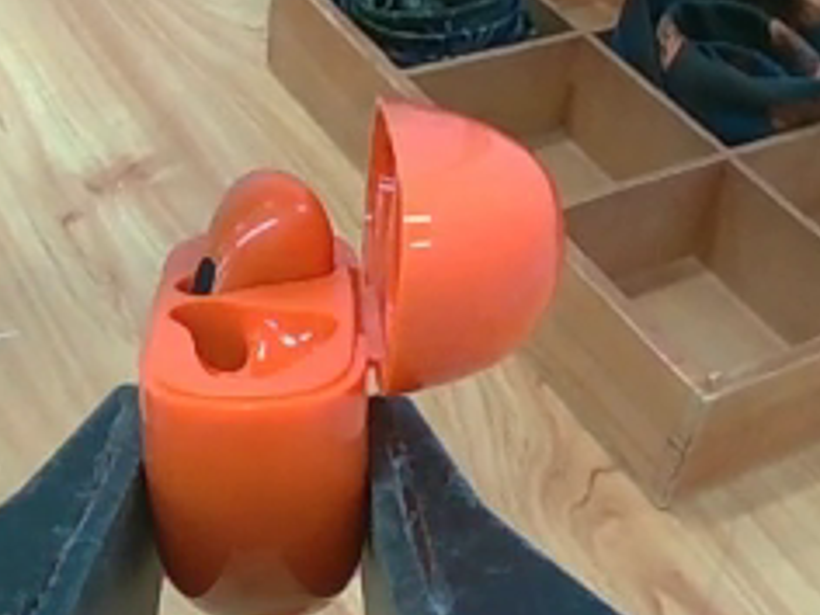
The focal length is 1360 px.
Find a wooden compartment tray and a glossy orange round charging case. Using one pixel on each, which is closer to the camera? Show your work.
Wooden compartment tray: pixel (762, 293), depth ~ 46.9 cm
Glossy orange round charging case: pixel (276, 328), depth ~ 12.4 cm
Depths: 12.4 < 46.9
Closer: glossy orange round charging case
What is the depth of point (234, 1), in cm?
60.8
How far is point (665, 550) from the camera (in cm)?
39.6
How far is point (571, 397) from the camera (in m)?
0.432
